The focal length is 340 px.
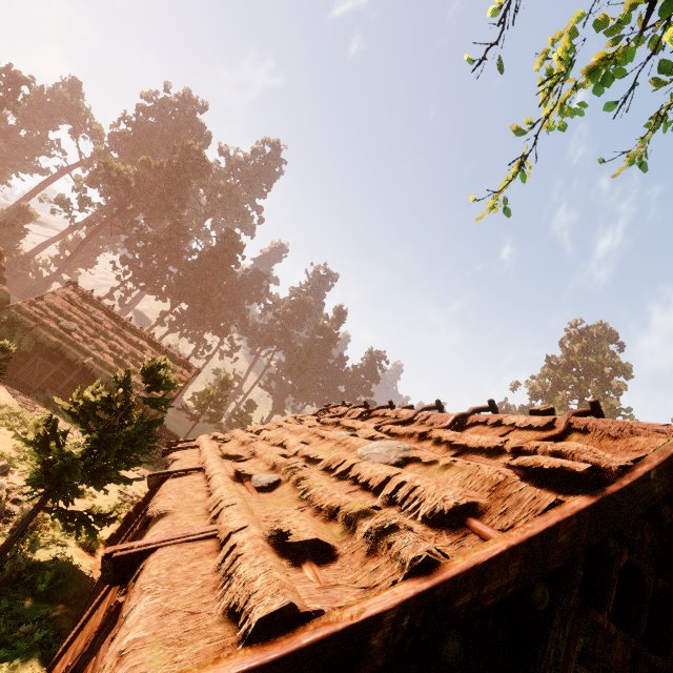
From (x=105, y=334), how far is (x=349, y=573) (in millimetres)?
30676

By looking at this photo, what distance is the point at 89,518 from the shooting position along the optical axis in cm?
891

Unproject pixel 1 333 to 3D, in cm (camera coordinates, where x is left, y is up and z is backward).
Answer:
(2166, 17, -2177)

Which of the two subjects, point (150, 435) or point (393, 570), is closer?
point (393, 570)

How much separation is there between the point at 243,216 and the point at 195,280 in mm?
20459

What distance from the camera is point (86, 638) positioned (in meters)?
5.30

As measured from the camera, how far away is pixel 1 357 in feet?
74.6

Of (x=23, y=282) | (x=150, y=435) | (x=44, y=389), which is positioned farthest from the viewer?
(x=23, y=282)

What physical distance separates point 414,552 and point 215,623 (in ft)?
4.82

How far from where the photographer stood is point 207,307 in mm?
54156

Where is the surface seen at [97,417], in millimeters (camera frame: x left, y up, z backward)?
(6576, -2240, -9250)

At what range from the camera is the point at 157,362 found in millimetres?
9703

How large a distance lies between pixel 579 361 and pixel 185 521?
68557 mm

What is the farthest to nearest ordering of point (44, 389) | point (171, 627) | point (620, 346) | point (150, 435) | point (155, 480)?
point (620, 346) → point (44, 389) → point (150, 435) → point (155, 480) → point (171, 627)

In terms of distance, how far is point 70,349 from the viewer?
24125 mm

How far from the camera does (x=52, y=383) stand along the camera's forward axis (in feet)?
77.6

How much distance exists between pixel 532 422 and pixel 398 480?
2.99 m

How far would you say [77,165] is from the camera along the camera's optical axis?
208ft

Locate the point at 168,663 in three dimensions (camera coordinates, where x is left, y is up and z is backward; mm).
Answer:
(985, -1917, -1976)

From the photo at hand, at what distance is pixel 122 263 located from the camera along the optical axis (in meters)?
48.5

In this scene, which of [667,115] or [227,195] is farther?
[227,195]

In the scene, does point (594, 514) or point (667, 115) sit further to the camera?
point (667, 115)

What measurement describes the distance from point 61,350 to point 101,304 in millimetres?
5852
